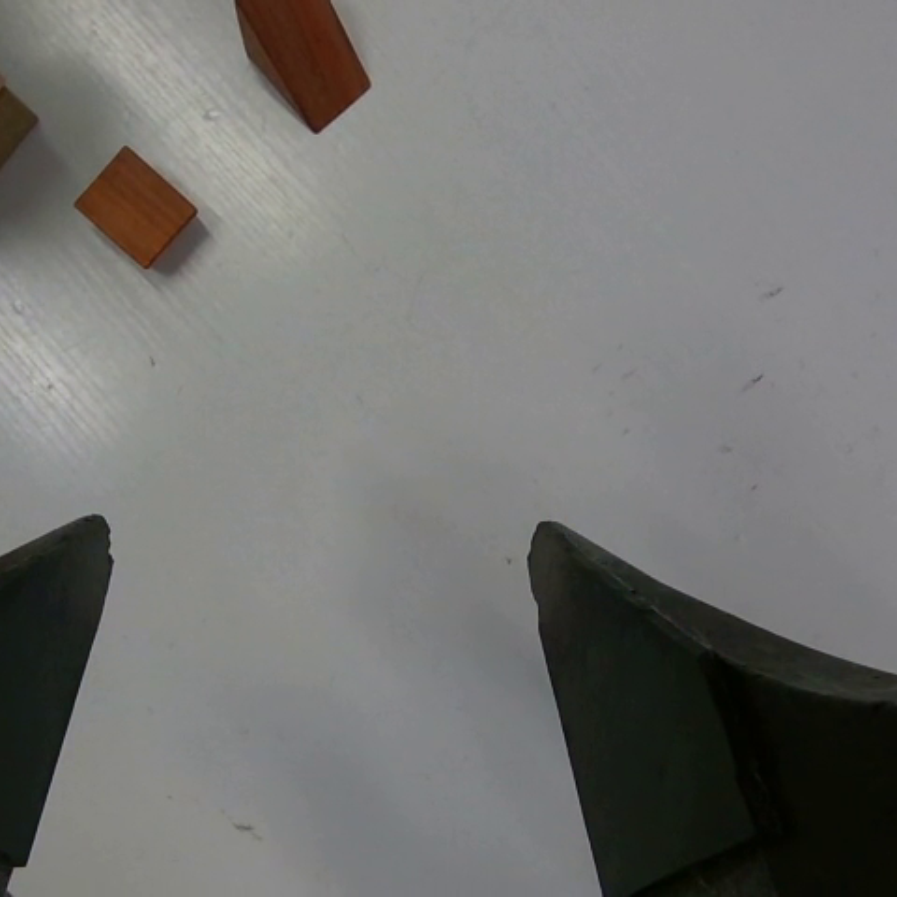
Is the brown block at (298, 42) on the left or right of the gripper as seen in the photo? Answer in a sentence.
It's left for the brown block at (298, 42).

How far forward until the jaws are level with the brown block at (298, 42)? Round it. Tell me briefly.
The brown block at (298, 42): 20 centimeters.

